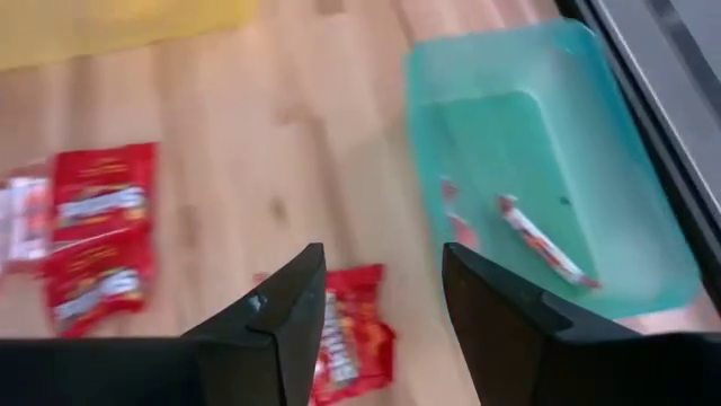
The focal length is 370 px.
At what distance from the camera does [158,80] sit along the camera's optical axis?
1.002ft

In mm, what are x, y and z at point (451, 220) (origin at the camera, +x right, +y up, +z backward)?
(67, -13, -268)

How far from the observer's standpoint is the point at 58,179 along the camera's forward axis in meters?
0.28

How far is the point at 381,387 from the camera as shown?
228 millimetres

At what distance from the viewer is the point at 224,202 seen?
274mm

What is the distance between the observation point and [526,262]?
0.26 meters

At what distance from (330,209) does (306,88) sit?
0.10m

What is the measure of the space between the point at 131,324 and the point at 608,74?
0.36m

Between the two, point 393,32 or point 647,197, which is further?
point 393,32

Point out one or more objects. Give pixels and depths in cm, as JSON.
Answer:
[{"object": "green tray", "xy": [541, 169], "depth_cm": 28.0}, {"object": "red packet", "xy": [350, 334], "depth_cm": 23.4}]

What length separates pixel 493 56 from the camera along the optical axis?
10.13 inches

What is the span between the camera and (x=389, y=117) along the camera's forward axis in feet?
0.97

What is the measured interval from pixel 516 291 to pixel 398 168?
210 millimetres

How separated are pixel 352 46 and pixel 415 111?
10.7cm

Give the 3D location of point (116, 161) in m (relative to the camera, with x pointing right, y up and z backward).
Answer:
(-0.186, 0.031, -0.279)

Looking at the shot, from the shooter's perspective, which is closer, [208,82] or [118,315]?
[118,315]

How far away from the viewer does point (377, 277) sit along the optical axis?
0.25 meters

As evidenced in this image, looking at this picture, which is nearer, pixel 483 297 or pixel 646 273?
pixel 483 297
